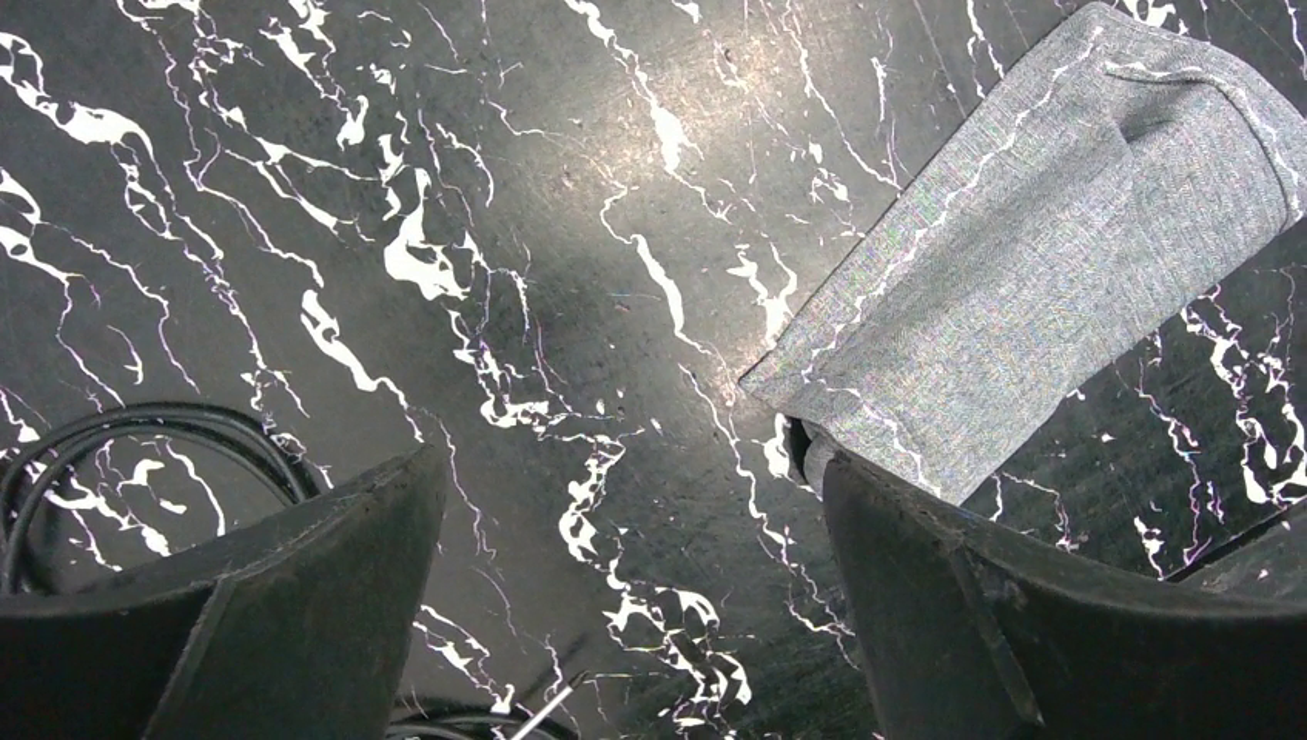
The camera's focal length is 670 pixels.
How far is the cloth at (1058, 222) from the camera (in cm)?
29.7
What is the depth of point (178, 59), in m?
0.27
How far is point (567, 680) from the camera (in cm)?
34.9
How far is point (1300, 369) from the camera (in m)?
0.35
